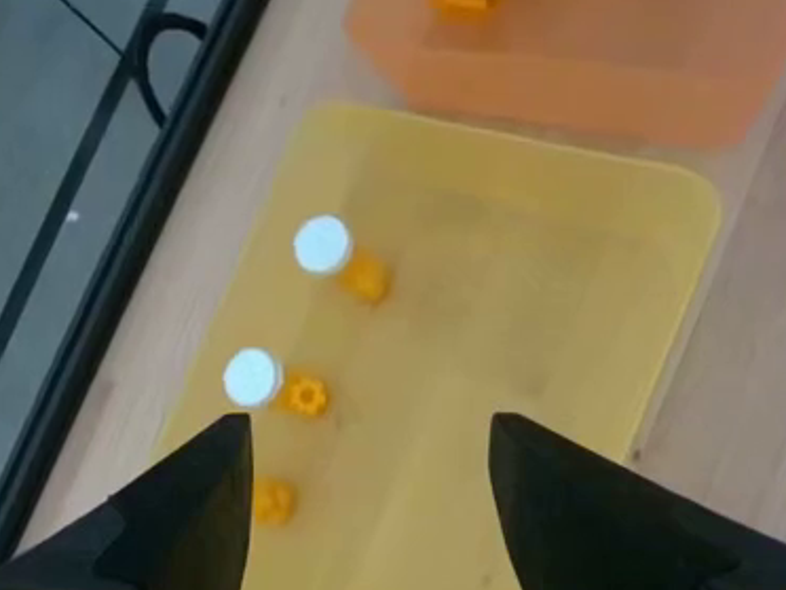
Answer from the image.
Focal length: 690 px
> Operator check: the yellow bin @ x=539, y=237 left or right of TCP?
right
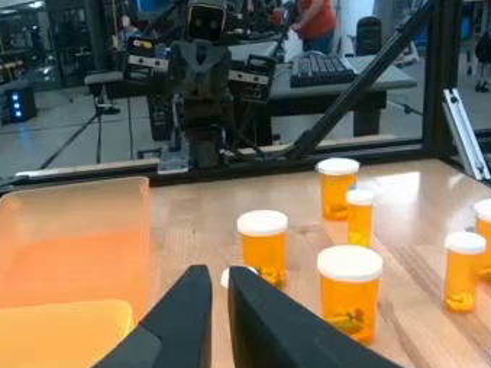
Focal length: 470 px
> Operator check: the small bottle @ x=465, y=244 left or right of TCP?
right
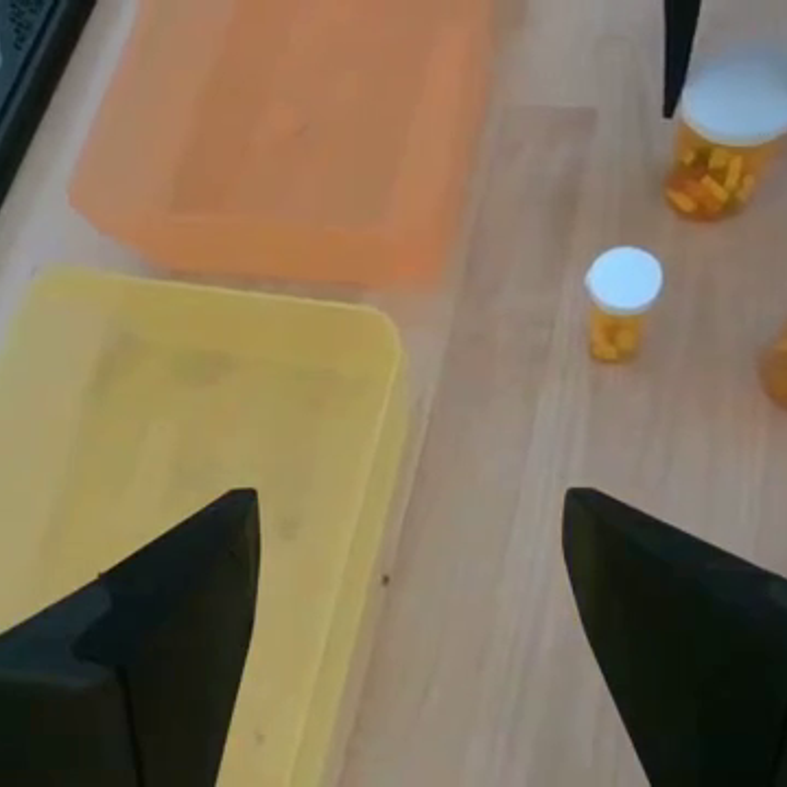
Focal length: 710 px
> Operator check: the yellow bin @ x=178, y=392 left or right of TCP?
left
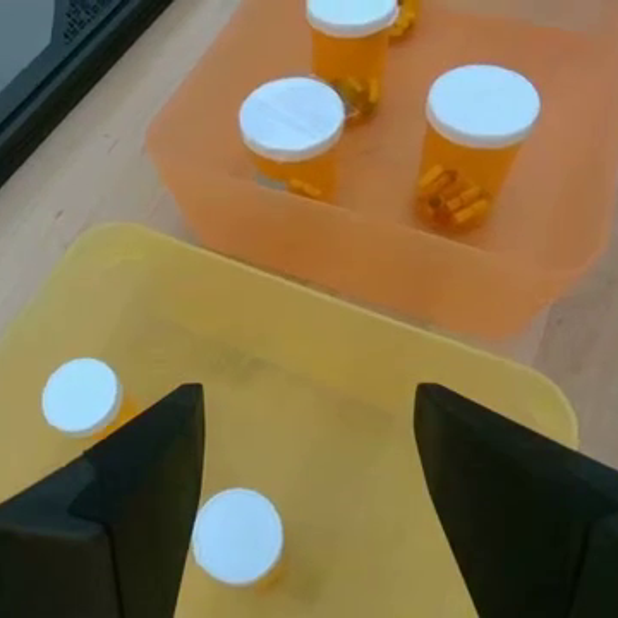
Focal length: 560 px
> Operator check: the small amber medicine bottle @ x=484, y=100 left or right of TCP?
right
